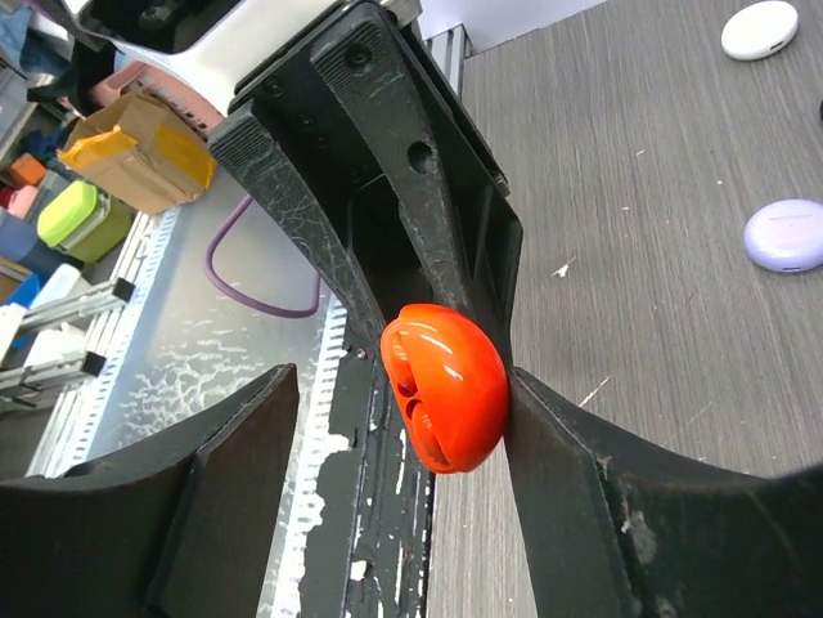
how far forward must the claw go to be level with the lilac charging case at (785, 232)
0.155 m
Can you see if the lilac charging case is left of the fingertips? Yes or no?
No
